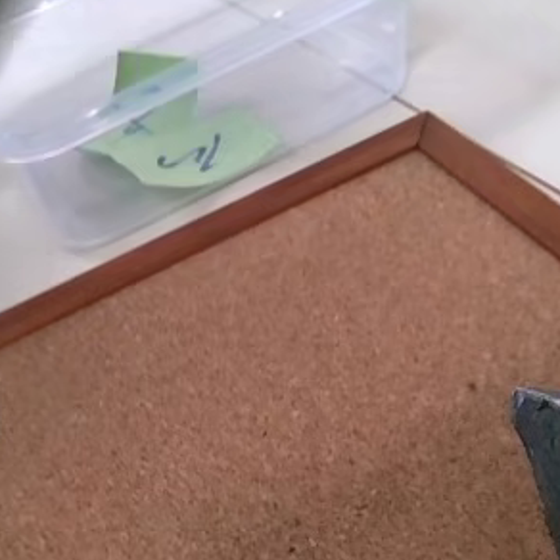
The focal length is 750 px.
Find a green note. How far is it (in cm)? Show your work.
Position in the image: (208, 152)
Endpoints: (130, 171), (273, 133)
Size in the image = √((273 − 130)² + (171 − 133)²) = 148 px
True size ≈ 7.3 cm
Distance = focal length × true size / size in the image = 750 × 7.3 / 148 = 37.0 cm
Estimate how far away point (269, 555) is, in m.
0.217
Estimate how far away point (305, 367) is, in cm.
26.0
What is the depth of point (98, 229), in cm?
35.4
